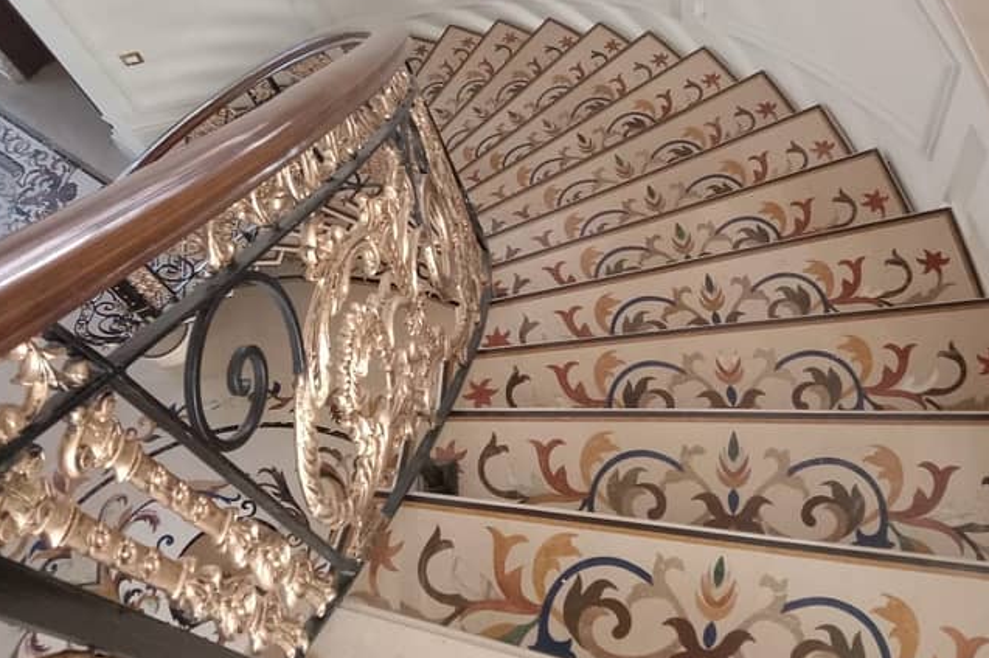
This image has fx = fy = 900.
Operator: How far would I have to move to get from the stair riser at pixel (x=803, y=477) to the gold gilded scrollwork at pixel (x=382, y=325) in a straight line, in centimetres?
Robot: 71 cm
Operator: How far would I have to move to get from the spot at pixel (x=205, y=2) to the spot at pixel (x=752, y=165) in a straight line, in centimetres?
Robot: 293 cm
Operator: How far would I have to move to get from the spot at pixel (x=870, y=506) to the spot at pixel (x=716, y=483) in a straight line, in centimetres?
Robot: 24 cm
Operator: I'd like to know how much farther the spot at pixel (x=205, y=2) is than the gold gilded scrollwork at pixel (x=382, y=325) from where the camera is. I need it in centimetres.
Robot: 265 cm
